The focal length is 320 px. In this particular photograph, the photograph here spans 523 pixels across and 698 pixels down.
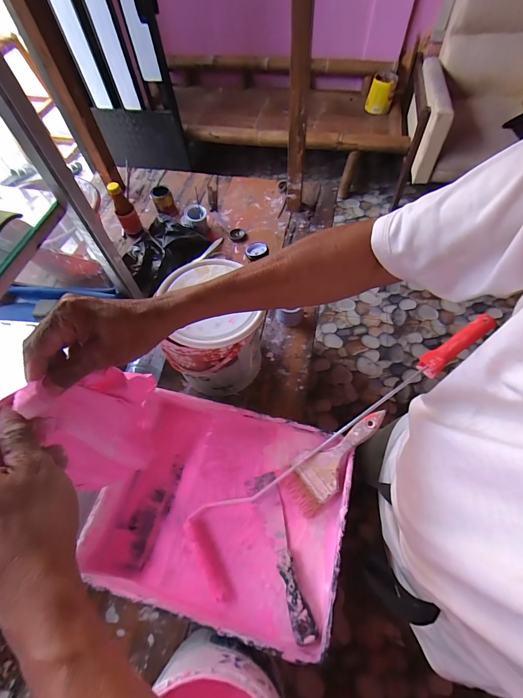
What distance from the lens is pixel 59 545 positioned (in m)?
0.176

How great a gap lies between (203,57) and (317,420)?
7.240ft

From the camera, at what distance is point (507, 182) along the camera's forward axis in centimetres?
21.7

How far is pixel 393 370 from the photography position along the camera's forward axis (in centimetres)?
145.6

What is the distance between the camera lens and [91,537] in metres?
0.455

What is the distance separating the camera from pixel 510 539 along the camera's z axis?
0.713 ft

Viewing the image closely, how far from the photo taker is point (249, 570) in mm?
449

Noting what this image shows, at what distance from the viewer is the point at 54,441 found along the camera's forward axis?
0.279 meters

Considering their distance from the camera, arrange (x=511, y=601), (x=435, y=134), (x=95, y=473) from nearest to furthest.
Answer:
(x=511, y=601) → (x=95, y=473) → (x=435, y=134)

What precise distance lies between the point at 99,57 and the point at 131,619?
7.727ft

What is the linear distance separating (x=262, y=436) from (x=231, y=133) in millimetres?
1996

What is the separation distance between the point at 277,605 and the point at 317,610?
0.170ft

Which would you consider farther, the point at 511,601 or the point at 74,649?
the point at 511,601

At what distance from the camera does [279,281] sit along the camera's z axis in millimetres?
303

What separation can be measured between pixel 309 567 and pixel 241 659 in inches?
5.09

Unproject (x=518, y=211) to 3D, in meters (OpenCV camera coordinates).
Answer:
(0.175, -0.094, 0.216)

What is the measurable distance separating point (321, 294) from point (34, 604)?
305 mm

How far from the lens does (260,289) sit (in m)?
0.302

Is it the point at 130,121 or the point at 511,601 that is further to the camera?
the point at 130,121

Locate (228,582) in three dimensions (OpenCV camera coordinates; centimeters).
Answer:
(-4.6, 32.5, 44.3)

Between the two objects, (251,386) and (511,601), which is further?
(251,386)

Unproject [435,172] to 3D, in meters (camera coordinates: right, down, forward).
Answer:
(0.930, -0.940, 1.697)

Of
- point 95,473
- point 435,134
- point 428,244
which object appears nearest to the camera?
point 428,244
